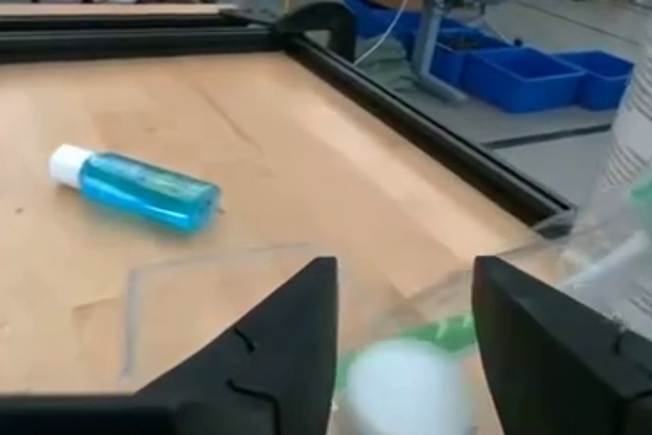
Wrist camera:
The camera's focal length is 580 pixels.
Answer false or true: in the wrist camera view, the gripper is to the left of the white cap at <68, 158>.
Answer: false
From the camera's view, if the gripper moved a little leftward, would the space between it and the white cap at <68, 158> get larger or smaller?
Answer: smaller
